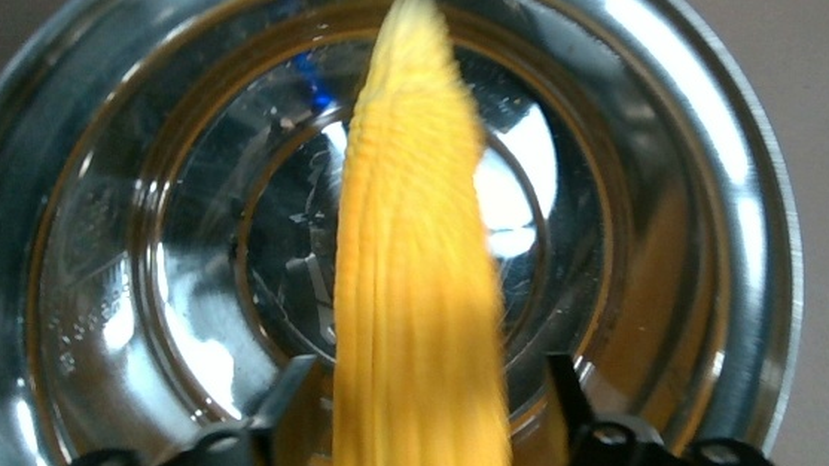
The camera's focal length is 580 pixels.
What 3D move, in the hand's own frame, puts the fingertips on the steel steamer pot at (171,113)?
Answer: 88 mm left, 74 mm up and 35 mm forward.
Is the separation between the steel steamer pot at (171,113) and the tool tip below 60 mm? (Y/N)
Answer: N.
